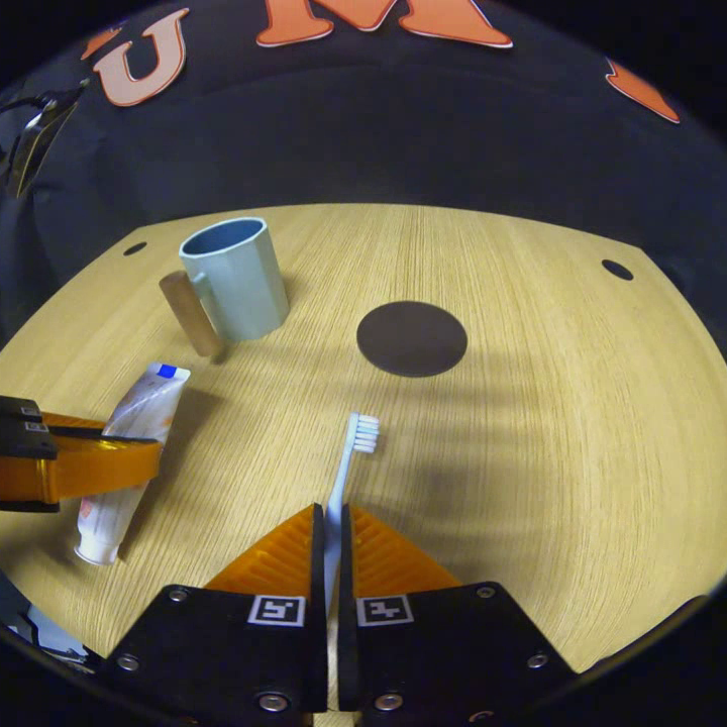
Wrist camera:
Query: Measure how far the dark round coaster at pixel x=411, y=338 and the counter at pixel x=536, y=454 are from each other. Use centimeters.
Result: It's about 14.0 centimeters.
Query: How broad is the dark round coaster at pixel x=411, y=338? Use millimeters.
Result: roughly 92 millimeters
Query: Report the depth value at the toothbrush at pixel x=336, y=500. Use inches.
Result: Approximately 6.0 inches.
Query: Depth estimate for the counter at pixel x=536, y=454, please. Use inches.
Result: Depth: 6.8 inches.
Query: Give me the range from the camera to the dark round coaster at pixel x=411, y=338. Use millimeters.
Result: It's 253 millimeters away.
